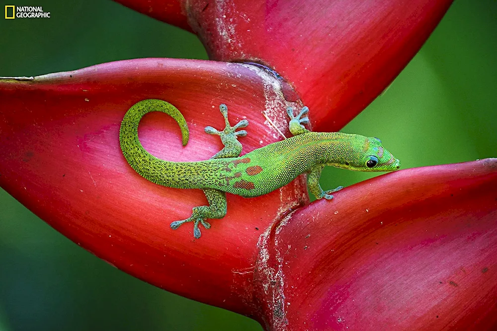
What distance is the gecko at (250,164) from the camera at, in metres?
0.192 metres
